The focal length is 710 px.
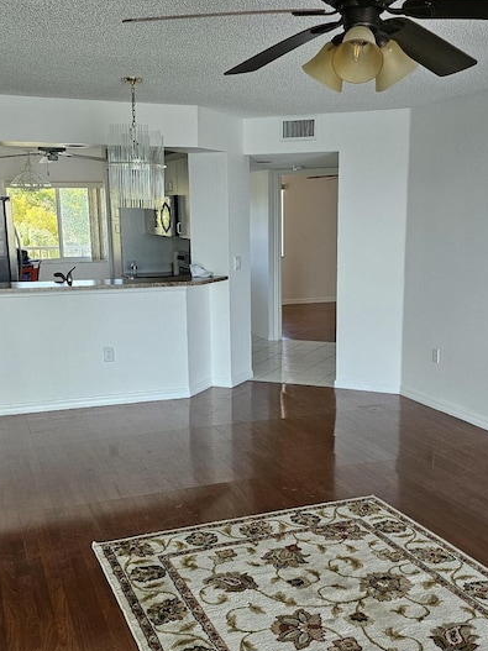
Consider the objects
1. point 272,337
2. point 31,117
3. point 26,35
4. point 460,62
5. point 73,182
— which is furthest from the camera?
point 73,182

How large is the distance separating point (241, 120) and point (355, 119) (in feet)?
3.24

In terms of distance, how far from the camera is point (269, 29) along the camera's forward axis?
3.41m

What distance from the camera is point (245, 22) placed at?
331 centimetres

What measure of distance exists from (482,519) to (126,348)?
3282 millimetres

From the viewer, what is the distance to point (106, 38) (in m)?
3.61

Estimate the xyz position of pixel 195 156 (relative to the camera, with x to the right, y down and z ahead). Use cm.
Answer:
(-41, -145, 623)

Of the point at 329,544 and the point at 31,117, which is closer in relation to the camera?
the point at 329,544

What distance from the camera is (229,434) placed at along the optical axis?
16.3ft

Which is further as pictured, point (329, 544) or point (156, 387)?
point (156, 387)

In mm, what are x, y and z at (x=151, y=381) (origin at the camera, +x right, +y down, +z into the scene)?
(-777, 472, 5927)

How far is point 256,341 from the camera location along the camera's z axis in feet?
28.6

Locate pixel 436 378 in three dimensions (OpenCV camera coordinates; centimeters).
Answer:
(155, 43, 565)

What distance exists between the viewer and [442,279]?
18.1 ft

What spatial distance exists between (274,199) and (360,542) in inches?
230

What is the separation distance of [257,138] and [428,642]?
15.7 ft

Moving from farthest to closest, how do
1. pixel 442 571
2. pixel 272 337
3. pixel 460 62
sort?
pixel 272 337 → pixel 442 571 → pixel 460 62

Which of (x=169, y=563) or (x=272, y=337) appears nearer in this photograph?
(x=169, y=563)

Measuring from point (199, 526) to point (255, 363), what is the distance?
4.08 m

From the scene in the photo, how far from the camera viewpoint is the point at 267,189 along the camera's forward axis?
849cm

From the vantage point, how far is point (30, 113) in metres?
5.27

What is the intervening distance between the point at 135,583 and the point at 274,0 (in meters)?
2.50

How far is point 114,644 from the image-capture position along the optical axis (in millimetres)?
2444
